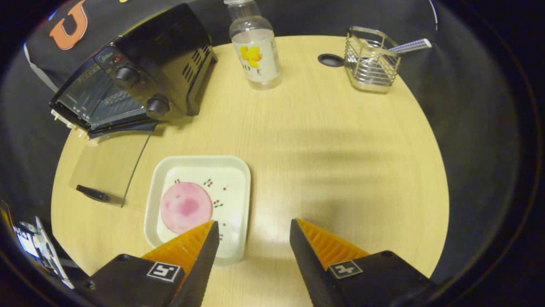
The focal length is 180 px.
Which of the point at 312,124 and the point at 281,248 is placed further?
the point at 312,124

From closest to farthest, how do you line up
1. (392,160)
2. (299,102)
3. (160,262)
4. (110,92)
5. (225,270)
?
1. (160,262)
2. (225,270)
3. (392,160)
4. (299,102)
5. (110,92)

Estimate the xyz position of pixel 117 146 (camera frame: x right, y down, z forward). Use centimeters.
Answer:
(-33.7, -1.9, 27.9)

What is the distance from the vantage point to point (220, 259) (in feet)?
0.551

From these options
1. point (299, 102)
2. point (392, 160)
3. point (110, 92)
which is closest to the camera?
point (392, 160)

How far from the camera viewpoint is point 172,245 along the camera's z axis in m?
0.090

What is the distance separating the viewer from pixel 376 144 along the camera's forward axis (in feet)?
0.698

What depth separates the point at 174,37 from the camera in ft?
0.630

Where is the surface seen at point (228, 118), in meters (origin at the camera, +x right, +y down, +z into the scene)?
(-0.068, -0.063, 0.267)

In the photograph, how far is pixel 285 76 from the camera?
29.3 cm

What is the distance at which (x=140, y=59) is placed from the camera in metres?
0.137

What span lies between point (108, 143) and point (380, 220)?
1.807ft

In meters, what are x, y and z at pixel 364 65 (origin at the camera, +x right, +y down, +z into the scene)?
(0.152, -0.155, 0.220)

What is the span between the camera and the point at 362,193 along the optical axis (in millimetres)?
188

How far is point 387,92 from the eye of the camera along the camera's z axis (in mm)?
250

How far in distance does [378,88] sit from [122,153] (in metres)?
0.503

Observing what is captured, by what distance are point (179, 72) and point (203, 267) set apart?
28.4 cm

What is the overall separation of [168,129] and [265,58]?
21.5cm

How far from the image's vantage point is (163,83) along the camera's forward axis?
0.189 metres

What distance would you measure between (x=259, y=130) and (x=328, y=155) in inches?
4.02

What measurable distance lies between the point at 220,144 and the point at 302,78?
19.0 centimetres

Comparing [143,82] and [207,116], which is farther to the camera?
[207,116]

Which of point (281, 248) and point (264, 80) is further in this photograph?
point (264, 80)
